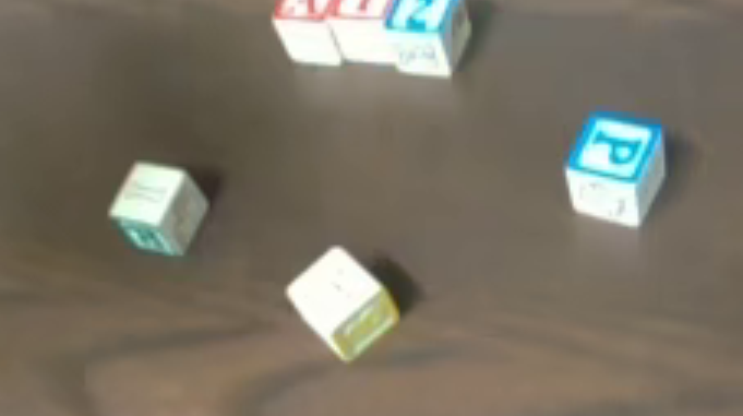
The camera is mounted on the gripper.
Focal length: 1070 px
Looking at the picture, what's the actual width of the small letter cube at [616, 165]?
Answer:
~34 millimetres
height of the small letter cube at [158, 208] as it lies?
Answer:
~30 millimetres
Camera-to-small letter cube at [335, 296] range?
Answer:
~435 millimetres
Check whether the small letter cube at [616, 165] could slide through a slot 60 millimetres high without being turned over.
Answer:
Yes
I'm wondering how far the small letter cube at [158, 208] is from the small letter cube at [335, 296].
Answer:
~106 millimetres
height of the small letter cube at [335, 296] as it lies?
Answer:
~30 millimetres
